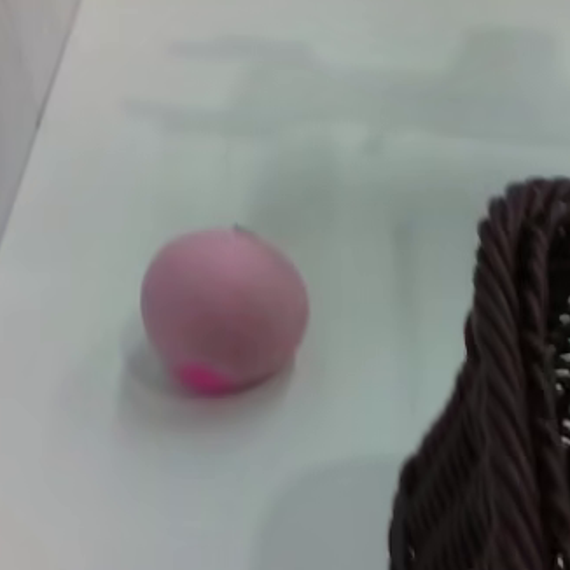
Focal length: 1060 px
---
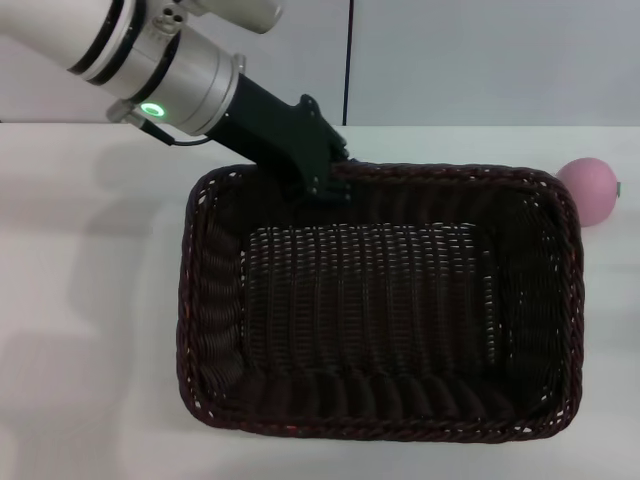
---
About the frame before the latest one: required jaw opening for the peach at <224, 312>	7 centimeters
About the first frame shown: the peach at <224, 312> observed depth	46 centimeters
